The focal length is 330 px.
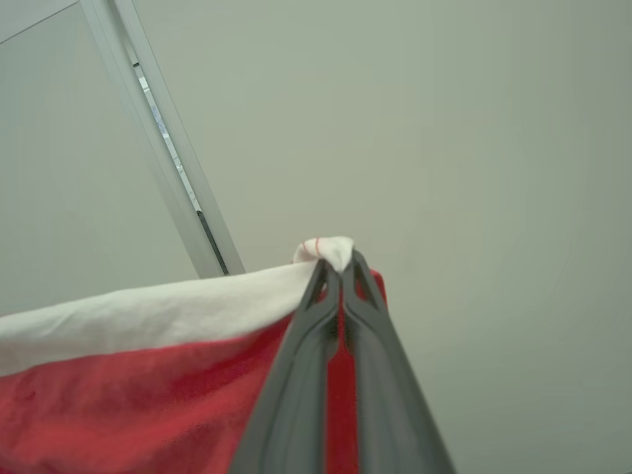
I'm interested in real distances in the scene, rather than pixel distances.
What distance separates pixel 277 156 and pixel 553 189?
481mm

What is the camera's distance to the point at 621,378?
572mm

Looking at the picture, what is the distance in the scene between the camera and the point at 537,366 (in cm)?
58.1

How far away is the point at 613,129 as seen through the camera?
1.707ft

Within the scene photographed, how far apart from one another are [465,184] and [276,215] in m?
0.332

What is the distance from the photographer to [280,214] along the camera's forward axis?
1.908 ft

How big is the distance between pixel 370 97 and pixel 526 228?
354 millimetres

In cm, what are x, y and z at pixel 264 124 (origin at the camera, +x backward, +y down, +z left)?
(-56.3, -19.2, 8.8)

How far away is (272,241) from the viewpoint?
58.9cm

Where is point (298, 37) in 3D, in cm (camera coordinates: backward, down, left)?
(-53.9, -33.1, 2.9)

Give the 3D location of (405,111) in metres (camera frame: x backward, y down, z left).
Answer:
(-0.543, -0.211, -0.152)

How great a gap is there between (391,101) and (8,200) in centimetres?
69.5

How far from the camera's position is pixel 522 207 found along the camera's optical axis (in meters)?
0.549

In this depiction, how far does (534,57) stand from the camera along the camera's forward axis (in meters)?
0.516

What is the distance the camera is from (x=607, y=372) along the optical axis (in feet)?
1.876

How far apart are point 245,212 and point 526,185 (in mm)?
491

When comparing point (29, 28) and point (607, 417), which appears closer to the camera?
point (29, 28)

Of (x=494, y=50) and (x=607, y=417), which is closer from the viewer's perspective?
(x=494, y=50)

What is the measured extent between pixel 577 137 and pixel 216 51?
2.065 ft

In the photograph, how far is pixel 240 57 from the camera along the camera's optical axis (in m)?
0.548
